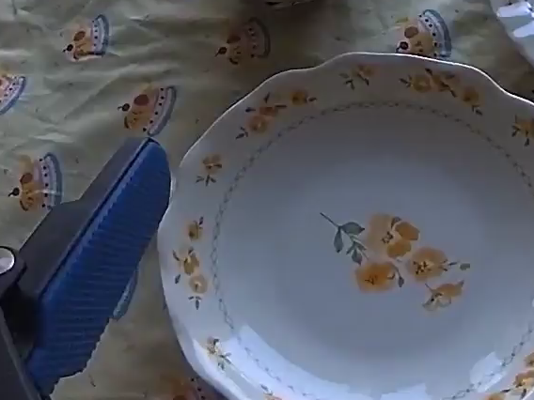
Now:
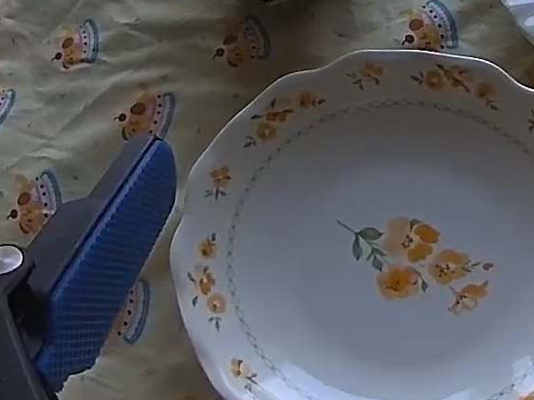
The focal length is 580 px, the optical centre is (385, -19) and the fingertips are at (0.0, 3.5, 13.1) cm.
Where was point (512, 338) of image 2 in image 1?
[483, 337]
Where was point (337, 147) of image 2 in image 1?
[326, 144]
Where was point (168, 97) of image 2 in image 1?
[170, 90]
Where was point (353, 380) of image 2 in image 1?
[324, 366]
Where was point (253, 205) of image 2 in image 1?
[241, 193]
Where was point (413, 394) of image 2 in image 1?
[379, 384]
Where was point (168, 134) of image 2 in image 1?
[166, 128]
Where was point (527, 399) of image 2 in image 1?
[492, 398]
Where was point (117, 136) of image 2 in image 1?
[119, 124]
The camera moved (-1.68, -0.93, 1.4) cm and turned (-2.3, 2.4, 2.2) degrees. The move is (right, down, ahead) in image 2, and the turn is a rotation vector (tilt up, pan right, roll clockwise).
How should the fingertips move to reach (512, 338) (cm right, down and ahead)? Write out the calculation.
In image 1: (483, 337)
Lens distortion: too large to triangulate
Depth by eye ≈ 22.9 cm
Right of the camera ≈ 5.9 cm
Down from the camera ≈ 16.7 cm
From the fingertips = (right, down, depth) - fingertips = (5.9, 16.7, 22.9) - (0.0, 3.5, 13.1) = (5.9, 13.2, 9.8) cm
Between the fingers? no
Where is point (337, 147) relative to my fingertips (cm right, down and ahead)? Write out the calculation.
In image 1: (326, 144)
Lens distortion: small
Corrected for the turn = (326, 144) rotated by (2.3, -2.4, -2.2) degrees = (308, 122)
Disparity in x = 308 - 337 = -29 px
Pixels from centre = 308 - 385 = -77 px
Depth = (focal length × move right - pixels from centre × move ahead) / disparity = (580 × (-1.68) - (-77) × 1.4) / (-29) = (-974.4 - (-107.8)) / (-29) = -866.6 / (-29) = 29.9 cm
Right of the camera ≈ -2.5 cm
Down from the camera ≈ 8.8 cm
From the fingertips = (right, down, depth) - fingertips = (-2.5, 8.8, 29.9) - (0.0, 3.5, 13.1) = (-2.5, 5.3, 16.8) cm
Between the fingers? no
